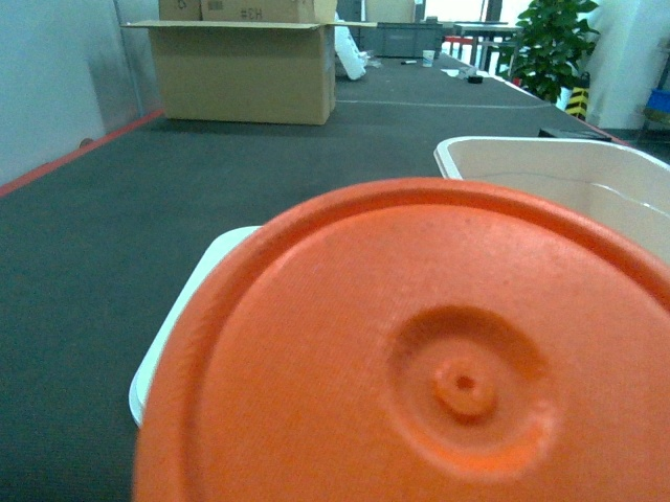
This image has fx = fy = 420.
please estimate depth for the surface at x=561, y=264
A: 3.5cm B: 5.5cm C: 8.6cm
C
How much more remote from the camera is the surface at x=187, y=247 than the surface at x=461, y=340?
A: 49.6cm B: 75.6cm C: 115.3cm
A
What's the camera's distance to the surface at x=305, y=312?
A: 2.4cm B: 1.3cm C: 4.4cm D: 8.1cm
D
